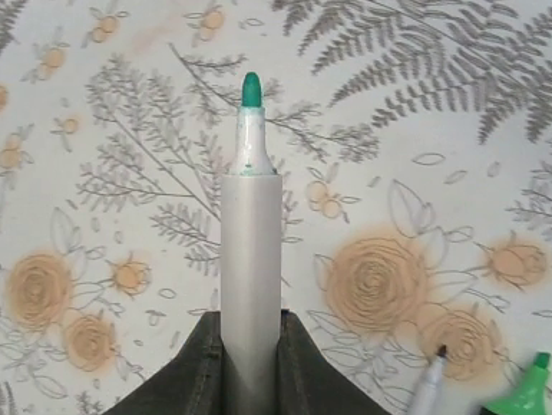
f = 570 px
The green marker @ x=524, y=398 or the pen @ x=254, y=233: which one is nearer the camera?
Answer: The pen.
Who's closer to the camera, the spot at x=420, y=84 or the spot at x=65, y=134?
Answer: The spot at x=420, y=84.
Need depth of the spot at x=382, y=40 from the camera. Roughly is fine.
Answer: 259mm.
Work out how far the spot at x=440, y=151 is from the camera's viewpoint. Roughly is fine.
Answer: 241mm.
